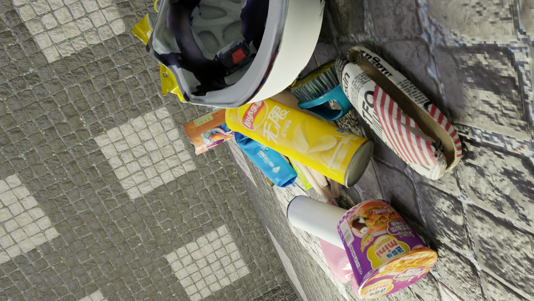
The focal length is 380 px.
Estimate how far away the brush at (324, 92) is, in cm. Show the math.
Opposite edges: (312, 70), (336, 119)
Physical span across the view: about 7.4 cm
Apparent span = sqrt((336 - 312)^2 + (119 - 70)^2) = 55 px
Depth = focal length * physical span / apparent span = 380 * 7.4 / 55 = 51.1 cm
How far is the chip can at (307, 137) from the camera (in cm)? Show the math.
Opposite edges: (227, 108), (363, 173)
Physical span across the view: about 21.6 cm
Apparent span = sqrt((363 - 227)^2 + (173 - 108)^2) = 151 px
Depth = focal length * physical span / apparent span = 380 * 21.6 / 151 = 54.4 cm
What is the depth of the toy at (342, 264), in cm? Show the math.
Opposite edges: (319, 238), (360, 297)
Physical span across the view: about 14.6 cm
Apparent span = sqrt((360 - 319)^2 + (297 - 238)^2) = 72 px
Depth = focal length * physical span / apparent span = 380 * 14.6 / 72 = 77.1 cm
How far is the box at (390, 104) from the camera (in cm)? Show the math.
Opposite edges: (340, 55), (453, 168)
Physical span across the view: about 15.8 cm
Apparent span = sqrt((453 - 340)^2 + (168 - 55)^2) = 160 px
Depth = focal length * physical span / apparent span = 380 * 15.8 / 160 = 37.5 cm
